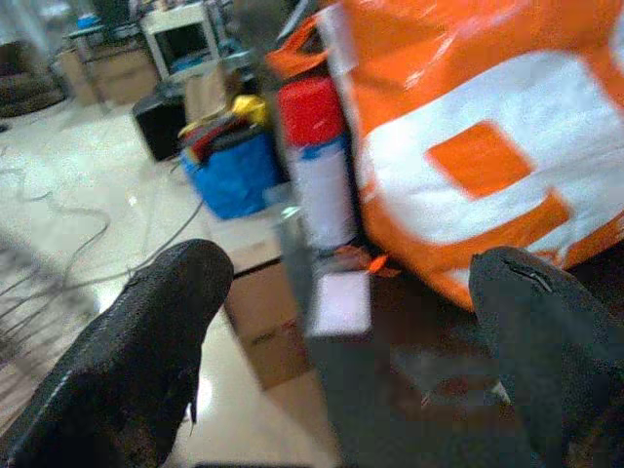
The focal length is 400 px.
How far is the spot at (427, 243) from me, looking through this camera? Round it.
38 cm
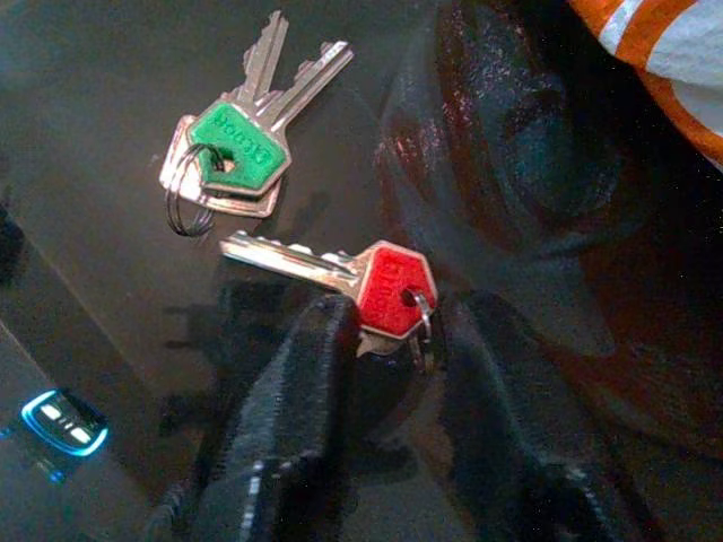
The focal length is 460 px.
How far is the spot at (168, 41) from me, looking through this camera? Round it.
13 cm
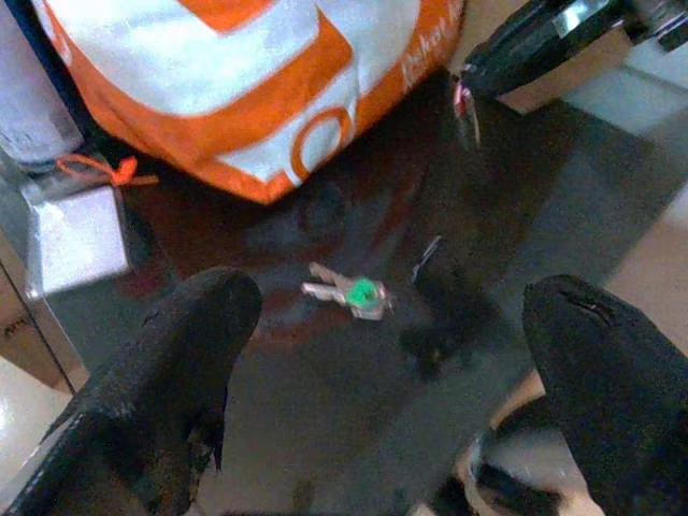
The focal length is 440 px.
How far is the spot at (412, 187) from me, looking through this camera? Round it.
35 cm
